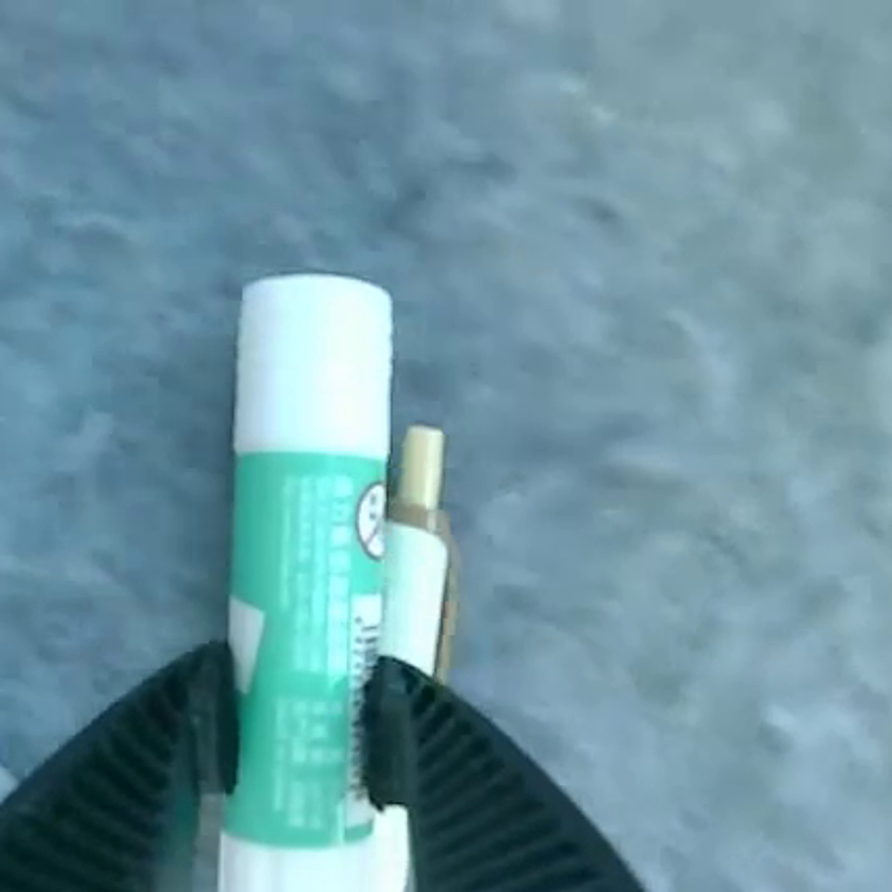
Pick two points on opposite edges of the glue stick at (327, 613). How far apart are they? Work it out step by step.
Real size ≈ 1.9 cm
Edge pixels: (231, 610), (381, 616)
Size in pixels = sqrt((381 - 231)^2 + (616 - 610)^2) = 150 px
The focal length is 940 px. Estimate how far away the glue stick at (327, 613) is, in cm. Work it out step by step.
Distance = focal length * real size / size in pixels = 940 * 1.9 / 150 = 11.9 cm
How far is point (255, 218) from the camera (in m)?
0.135
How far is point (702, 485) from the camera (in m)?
0.140
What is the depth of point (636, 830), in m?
0.142
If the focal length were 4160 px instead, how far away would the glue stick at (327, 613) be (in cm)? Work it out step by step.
Distance = focal length * real size / size in pixels = 4160 * 1.9 / 150 = 52.7 cm
